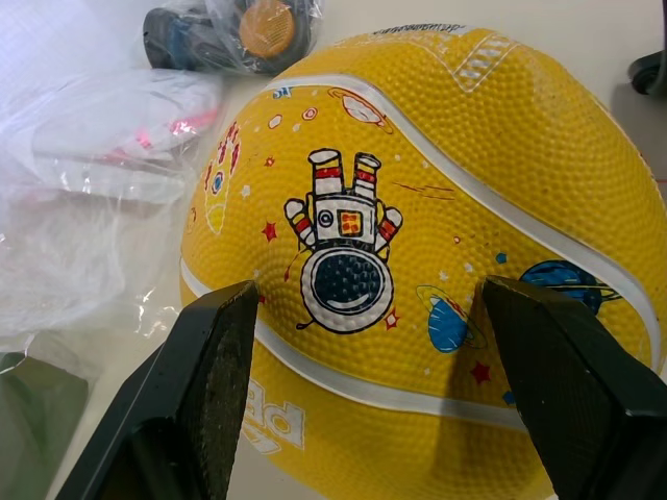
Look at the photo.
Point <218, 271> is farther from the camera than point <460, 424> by 2.2 cm.
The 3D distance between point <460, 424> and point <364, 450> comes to 2.2 cm.
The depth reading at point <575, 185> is 9.5 cm.
